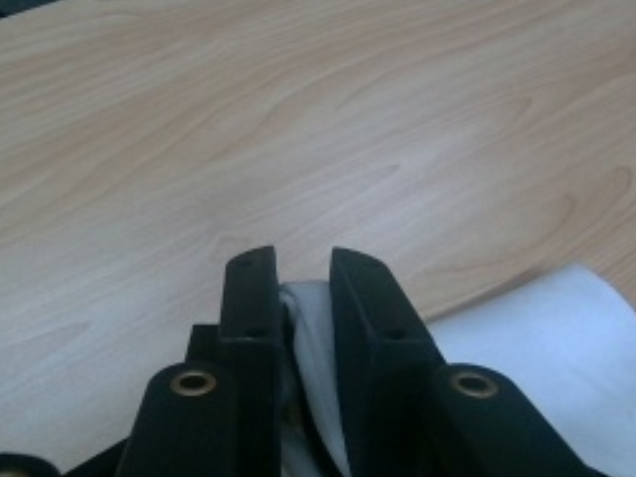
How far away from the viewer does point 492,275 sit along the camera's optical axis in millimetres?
282

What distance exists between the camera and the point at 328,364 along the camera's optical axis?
0.094 m

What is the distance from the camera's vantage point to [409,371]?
76 mm

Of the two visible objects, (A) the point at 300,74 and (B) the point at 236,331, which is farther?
(A) the point at 300,74

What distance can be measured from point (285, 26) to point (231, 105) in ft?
0.227

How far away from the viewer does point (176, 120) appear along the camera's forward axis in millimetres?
291

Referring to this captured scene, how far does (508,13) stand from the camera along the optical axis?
369 millimetres

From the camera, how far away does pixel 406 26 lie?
350mm

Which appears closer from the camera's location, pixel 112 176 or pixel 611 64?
pixel 112 176

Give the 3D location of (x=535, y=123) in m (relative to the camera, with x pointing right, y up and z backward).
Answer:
(0.122, 0.066, -0.332)

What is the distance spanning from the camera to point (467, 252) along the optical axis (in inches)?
11.23

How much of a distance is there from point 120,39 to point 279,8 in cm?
9.9

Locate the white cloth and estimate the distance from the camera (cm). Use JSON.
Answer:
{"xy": [573, 351], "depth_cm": 26.0}

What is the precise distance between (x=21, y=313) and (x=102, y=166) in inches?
3.33

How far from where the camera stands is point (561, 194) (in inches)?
12.27

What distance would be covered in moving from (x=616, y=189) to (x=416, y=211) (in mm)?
115

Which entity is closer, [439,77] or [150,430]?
[150,430]

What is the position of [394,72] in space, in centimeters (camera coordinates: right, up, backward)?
(4.3, 9.7, -33.2)
